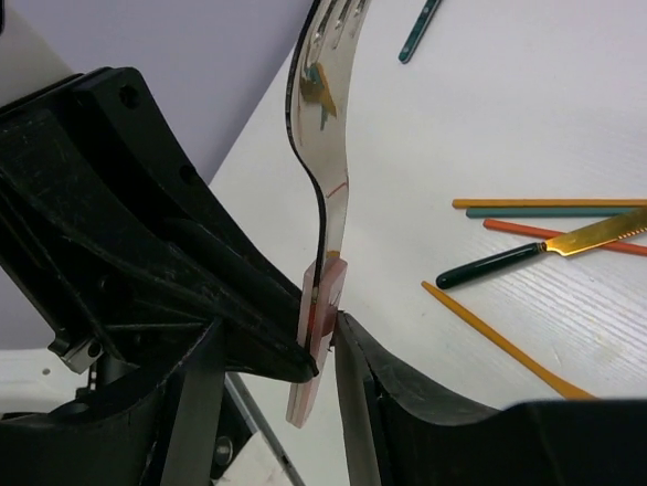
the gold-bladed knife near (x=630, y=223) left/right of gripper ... right
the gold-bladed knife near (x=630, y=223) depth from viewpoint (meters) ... 0.280
